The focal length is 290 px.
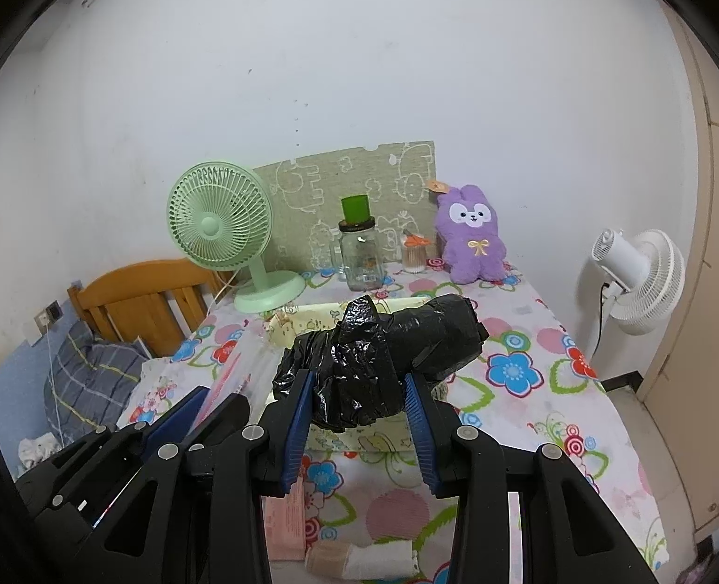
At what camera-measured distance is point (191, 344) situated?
506mm

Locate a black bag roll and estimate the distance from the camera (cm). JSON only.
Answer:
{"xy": [385, 354], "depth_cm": 11.2}

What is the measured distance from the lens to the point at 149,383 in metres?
0.533

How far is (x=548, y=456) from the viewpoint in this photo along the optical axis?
0.059 meters

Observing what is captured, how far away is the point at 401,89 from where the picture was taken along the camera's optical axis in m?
0.508

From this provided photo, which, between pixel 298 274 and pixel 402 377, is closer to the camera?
pixel 402 377

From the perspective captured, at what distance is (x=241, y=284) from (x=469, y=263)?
0.565 metres

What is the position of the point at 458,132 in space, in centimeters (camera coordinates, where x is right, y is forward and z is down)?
(21.9, 54.5, -35.8)

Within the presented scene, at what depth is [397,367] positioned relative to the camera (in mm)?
113

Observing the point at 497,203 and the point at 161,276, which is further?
the point at 161,276

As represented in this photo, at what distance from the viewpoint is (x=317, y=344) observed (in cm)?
13.5

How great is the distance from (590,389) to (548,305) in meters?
0.534

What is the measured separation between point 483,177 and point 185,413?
68.5 cm

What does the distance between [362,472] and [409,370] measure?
0.200 meters

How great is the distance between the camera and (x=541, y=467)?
5.6cm

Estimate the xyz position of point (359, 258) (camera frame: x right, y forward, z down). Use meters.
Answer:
(-0.001, 0.554, -0.065)

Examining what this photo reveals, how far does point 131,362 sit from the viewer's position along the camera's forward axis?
2.443 feet

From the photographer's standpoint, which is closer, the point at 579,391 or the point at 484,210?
the point at 579,391
